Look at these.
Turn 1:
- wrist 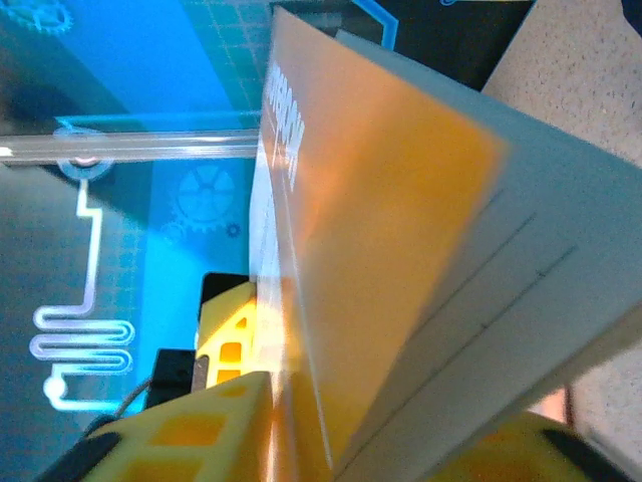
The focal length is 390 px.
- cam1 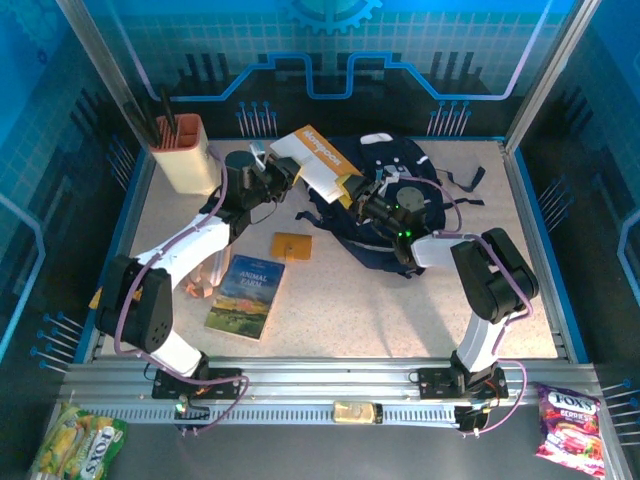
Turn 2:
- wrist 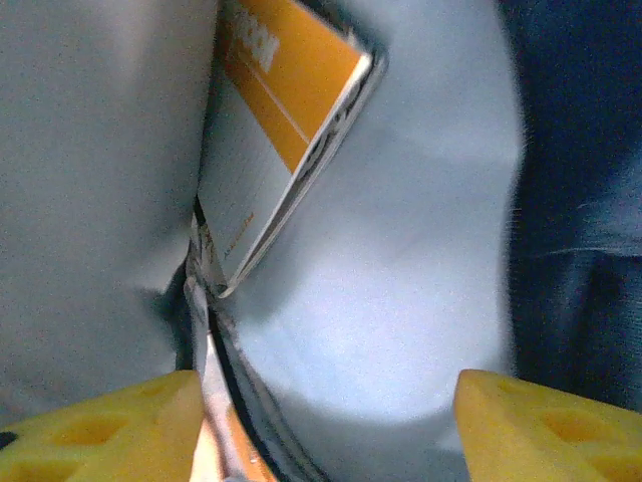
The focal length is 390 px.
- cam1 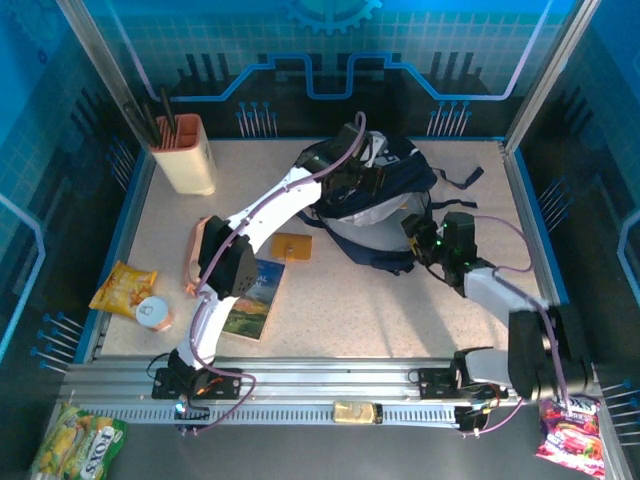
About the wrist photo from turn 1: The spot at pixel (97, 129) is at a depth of 30 in.
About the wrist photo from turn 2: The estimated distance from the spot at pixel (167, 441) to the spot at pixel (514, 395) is 3 in.
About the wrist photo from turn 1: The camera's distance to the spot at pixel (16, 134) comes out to 31 in.
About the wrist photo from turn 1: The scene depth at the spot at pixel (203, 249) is 30 in.
